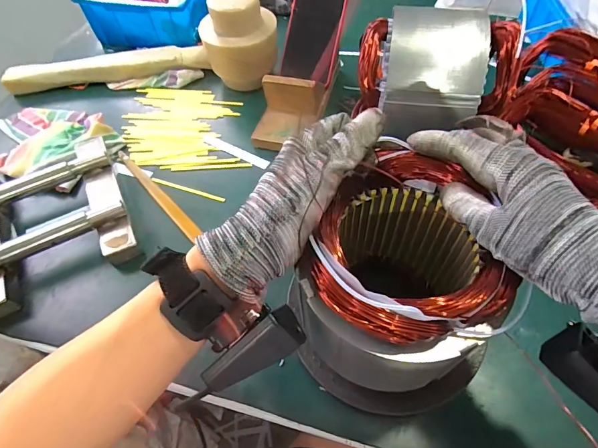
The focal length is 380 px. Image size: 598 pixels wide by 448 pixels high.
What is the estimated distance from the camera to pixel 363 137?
243mm

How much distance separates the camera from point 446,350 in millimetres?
239

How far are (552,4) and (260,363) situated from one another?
2.111ft

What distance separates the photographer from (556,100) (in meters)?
0.450

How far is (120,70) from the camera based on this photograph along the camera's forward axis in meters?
0.636

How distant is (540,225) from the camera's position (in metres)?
0.205

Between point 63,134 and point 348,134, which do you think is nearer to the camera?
point 348,134

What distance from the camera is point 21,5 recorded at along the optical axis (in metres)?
1.367

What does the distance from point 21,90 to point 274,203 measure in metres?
0.619

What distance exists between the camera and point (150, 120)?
0.582 m

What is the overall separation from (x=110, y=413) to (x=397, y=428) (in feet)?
0.786

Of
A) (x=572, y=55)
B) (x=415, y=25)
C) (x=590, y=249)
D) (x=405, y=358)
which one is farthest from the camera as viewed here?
(x=572, y=55)

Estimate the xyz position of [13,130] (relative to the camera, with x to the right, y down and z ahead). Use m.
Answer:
(-0.423, -0.140, 0.575)

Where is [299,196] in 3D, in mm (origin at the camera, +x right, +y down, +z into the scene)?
(0, -17, 231)

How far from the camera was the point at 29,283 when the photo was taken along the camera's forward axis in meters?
0.434

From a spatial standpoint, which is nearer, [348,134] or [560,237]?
[560,237]

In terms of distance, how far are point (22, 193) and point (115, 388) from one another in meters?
0.351

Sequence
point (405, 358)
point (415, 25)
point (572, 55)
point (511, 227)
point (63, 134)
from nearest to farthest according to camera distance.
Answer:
point (511, 227) < point (405, 358) < point (415, 25) < point (572, 55) < point (63, 134)

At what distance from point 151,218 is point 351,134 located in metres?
0.327

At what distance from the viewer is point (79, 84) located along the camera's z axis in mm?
640

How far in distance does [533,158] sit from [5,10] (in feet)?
5.692

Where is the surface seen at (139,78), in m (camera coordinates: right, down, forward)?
(-0.261, -0.238, 0.629)

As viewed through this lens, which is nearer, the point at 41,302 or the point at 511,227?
the point at 511,227
